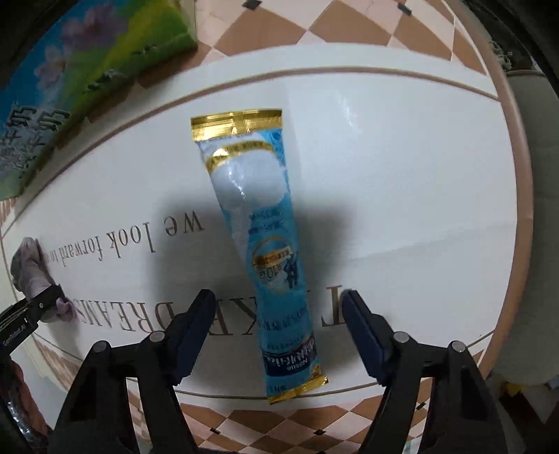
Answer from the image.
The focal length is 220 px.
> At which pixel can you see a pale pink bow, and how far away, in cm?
I'd need a view that shows the pale pink bow, and this one doesn't.
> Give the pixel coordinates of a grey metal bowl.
No grey metal bowl in view, so I can't say.
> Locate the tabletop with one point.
(x=401, y=182)
